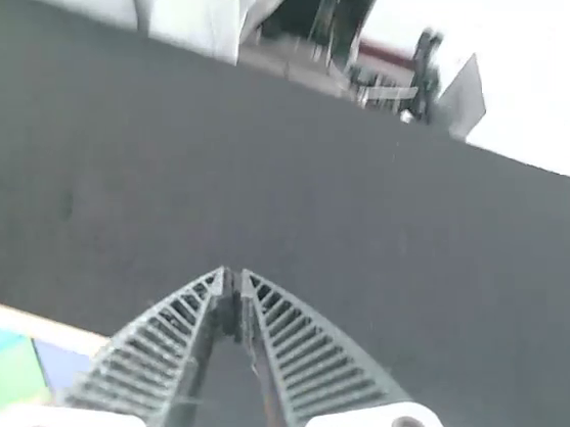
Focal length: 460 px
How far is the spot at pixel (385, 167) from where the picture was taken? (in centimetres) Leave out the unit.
43.5

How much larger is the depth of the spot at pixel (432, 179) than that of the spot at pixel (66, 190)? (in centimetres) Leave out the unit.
9.9

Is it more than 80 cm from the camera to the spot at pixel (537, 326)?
No

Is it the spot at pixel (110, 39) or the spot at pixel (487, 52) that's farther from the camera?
spot at pixel (487, 52)

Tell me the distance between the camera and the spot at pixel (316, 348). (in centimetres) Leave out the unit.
9.7

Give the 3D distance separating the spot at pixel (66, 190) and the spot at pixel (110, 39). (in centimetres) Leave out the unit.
18.0

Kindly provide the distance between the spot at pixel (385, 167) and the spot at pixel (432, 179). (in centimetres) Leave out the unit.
4.6

